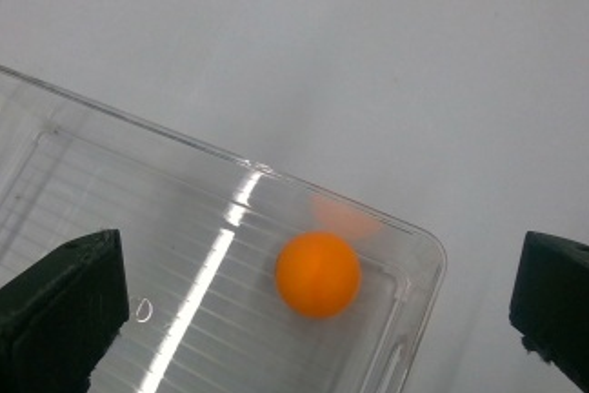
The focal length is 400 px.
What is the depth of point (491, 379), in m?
0.190
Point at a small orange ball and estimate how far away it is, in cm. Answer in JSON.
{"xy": [317, 266], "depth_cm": 17.3}
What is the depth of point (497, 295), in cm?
19.9
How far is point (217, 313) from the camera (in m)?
0.216
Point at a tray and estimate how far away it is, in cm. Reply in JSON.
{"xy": [33, 168], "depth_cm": 26.0}
